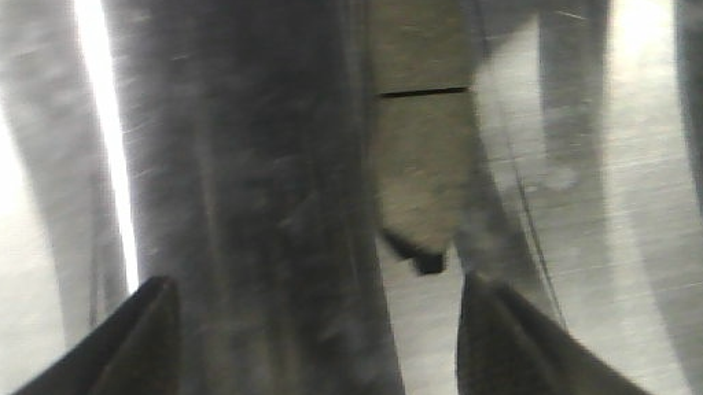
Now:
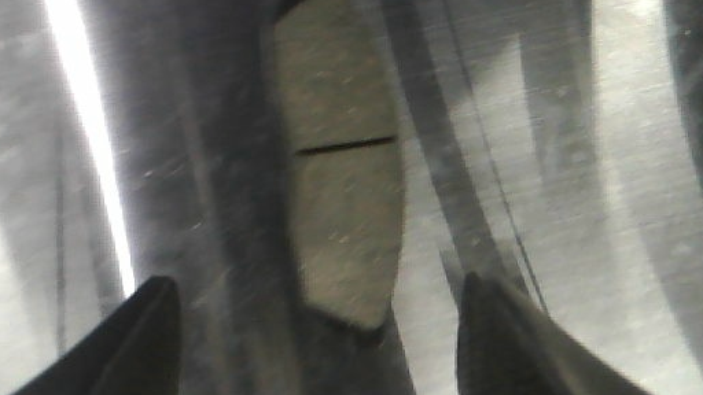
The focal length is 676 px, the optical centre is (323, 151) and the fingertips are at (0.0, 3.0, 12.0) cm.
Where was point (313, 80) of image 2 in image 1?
[400, 32]
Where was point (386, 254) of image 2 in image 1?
[455, 188]
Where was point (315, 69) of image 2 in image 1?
[402, 23]
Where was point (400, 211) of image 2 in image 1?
[469, 153]
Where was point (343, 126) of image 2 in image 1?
[425, 75]
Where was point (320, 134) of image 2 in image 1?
[403, 80]
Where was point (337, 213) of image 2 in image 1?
[413, 150]
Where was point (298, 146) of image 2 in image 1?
[383, 89]
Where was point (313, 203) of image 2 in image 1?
[393, 140]
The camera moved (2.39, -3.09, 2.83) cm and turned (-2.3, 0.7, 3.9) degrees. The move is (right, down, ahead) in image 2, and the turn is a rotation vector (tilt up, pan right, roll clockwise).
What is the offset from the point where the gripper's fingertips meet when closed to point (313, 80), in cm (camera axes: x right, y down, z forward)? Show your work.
Match in image 1: (400, 32)
Lens distortion: small
Corrected for the turn = (400, 32) rotated by (2.3, -0.7, -3.9) degrees = (383, -1)
Parallax in y = -1 − 80 = -81 px
Pixels from centre = -1 − 151 = -152 px
Depth = (focal length × move down − pixels from centre × move ahead) / parallax = (676 × (-3.09) − (-152) × 2.83) / (-81) = (-2088.84 − (-430.16)) / (-81) = -1658.68 / (-81) = 20.5 cm
Right of the camera = (x − centre x) × depth / focal length = (313 − 323) × 20.5 / 676 = -0.3 cm
Down from the camera = (y − centre y) × depth / focal length = (80 − 151) × 20.5 / 676 = -2.2 cm
From the fingertips = (right, down, depth) − fingertips = (-0.3, -2.2, 20.5) − (0.0, 3.0, 12.0) = (-0.3, -5.2, 8.5) cm
Is that point where the fingertips would close? no
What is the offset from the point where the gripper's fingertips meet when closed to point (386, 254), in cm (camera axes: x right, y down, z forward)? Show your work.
Match in image 1: (455, 188)
Lens distortion: small
Corrected for the turn = (455, 188) rotated by (2.3, -0.7, -3.9) degrees = (448, 152)
Parallax in y = 152 − 254 = -102 px
Pixels from centre = 152 − 151 = 1 px
Depth = (focal length × move down − pixels from centre × move ahead) / parallax = (676 × (-3.09) − 1 × 2.83) / (-102) = (-2088.84 − 2.83) / (-102) = -2091.67 / (-102) = 20.5 cm
Right of the camera = (x − centre x) × depth / focal length = (386 − 323) × 20.5 / 676 = 1.9 cm
Down from the camera = (y − centre y) × depth / focal length = (254 − 151) × 20.5 / 676 = 3.1 cm
From the fingertips = (right, down, depth) − fingertips = (1.9, 3.1, 20.5) − (0.0, 3.0, 12.0) = (1.9, 0.1, 8.5) cm
Is that point where the fingertips would close? no
